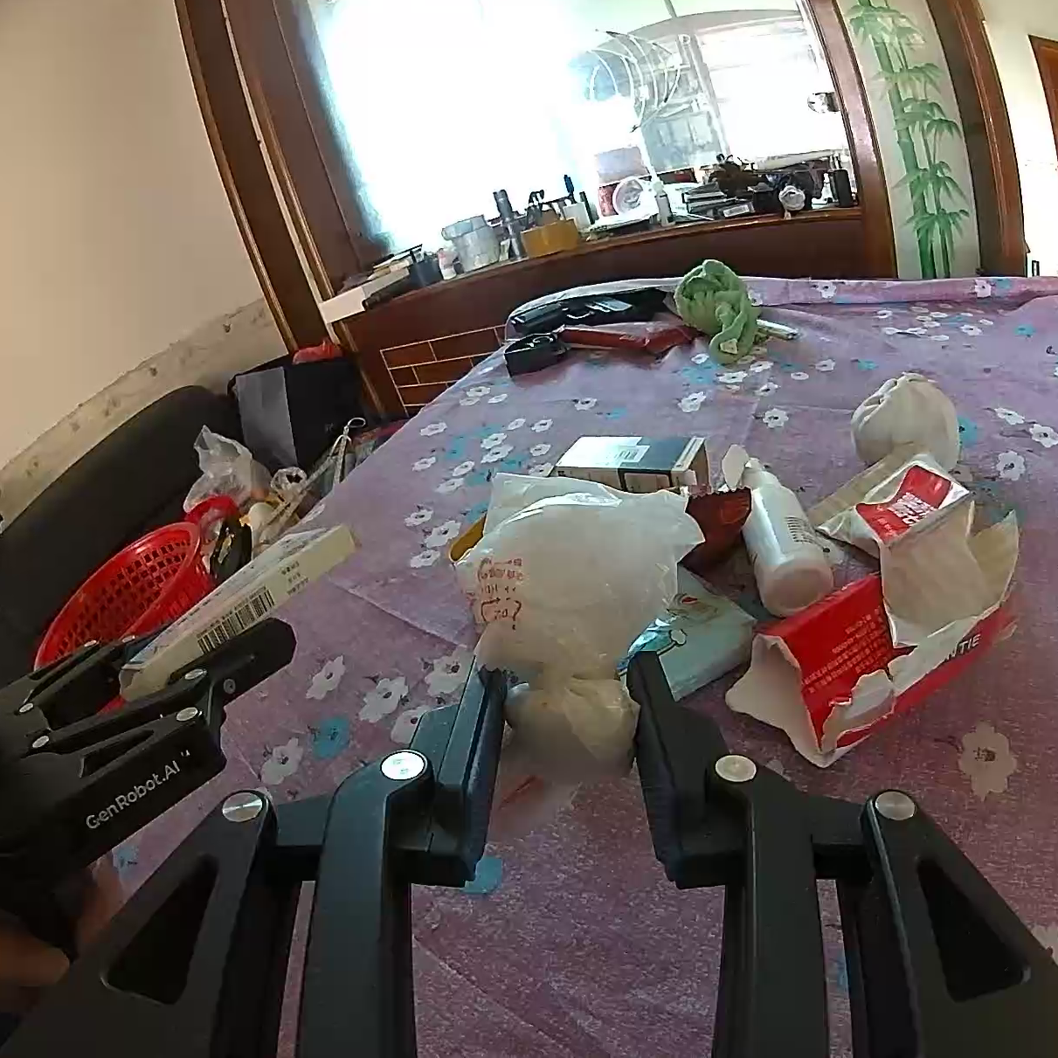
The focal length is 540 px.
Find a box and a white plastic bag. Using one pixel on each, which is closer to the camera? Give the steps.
Box: pixel (632, 464), depth ≈ 26.7 cm
White plastic bag: pixel (229, 468), depth ≈ 102.5 cm
Comparison: 26.7 < 102.5
Answer: box
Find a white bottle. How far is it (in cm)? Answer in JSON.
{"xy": [791, 567], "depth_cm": 18.7}
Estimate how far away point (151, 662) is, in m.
0.138
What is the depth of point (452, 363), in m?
1.129
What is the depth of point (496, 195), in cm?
95.3
